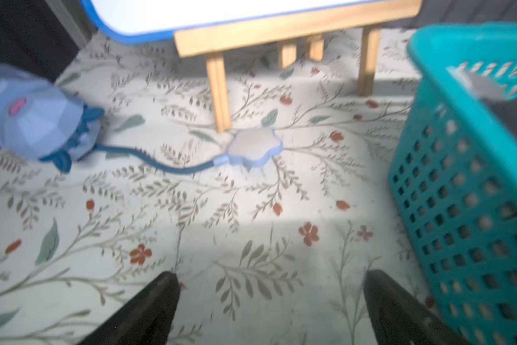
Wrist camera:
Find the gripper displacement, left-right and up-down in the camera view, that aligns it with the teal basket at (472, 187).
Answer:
9.6 cm right, 3.8 cm up
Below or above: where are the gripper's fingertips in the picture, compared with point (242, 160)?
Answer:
below
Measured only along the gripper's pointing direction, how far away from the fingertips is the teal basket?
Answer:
1.7 cm
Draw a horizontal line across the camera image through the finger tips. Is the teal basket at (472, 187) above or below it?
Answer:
above
